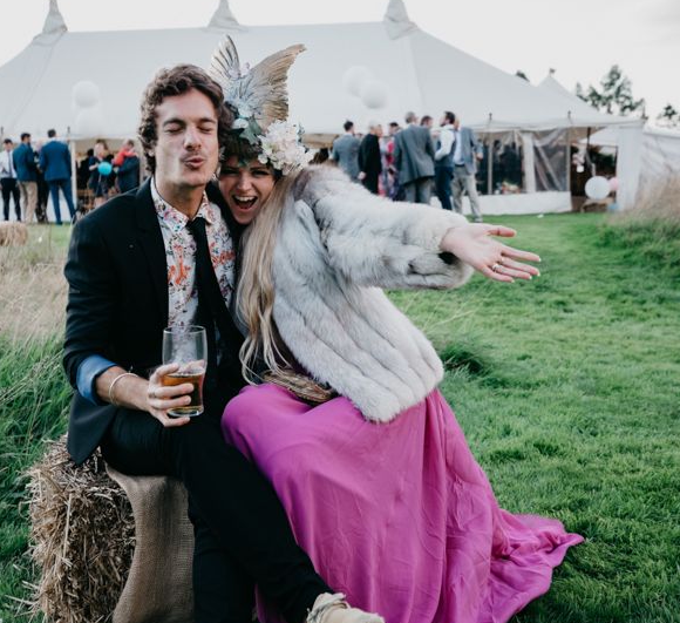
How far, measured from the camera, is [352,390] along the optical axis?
249 cm

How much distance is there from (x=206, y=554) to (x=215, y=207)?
130 cm

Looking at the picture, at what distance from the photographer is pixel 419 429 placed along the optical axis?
2.61 m

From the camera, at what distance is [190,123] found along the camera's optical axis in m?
2.57

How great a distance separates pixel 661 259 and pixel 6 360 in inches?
304

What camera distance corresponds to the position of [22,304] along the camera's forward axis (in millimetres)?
4786

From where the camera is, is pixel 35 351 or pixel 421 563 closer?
pixel 421 563

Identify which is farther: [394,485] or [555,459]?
[555,459]

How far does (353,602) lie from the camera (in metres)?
2.36

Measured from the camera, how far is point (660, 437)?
13.7 ft

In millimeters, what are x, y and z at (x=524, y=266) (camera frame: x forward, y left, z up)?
(2179, -526, 128)

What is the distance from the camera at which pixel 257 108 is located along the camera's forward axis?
2879 mm

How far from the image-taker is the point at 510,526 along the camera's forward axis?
120 inches

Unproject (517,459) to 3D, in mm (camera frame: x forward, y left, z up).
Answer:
(3956, -909, -756)

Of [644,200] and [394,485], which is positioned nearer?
[394,485]

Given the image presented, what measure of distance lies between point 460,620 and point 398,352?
34.5 inches

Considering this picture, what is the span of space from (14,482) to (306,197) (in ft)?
6.46

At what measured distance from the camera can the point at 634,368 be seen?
18.0 feet

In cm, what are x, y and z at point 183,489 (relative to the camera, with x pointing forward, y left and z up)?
(251, 52, -59)

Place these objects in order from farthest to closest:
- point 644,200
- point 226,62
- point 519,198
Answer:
point 519,198 → point 644,200 → point 226,62

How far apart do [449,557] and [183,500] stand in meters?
0.94

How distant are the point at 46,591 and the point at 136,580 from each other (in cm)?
38

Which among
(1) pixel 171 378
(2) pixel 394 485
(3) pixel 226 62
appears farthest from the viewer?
(3) pixel 226 62
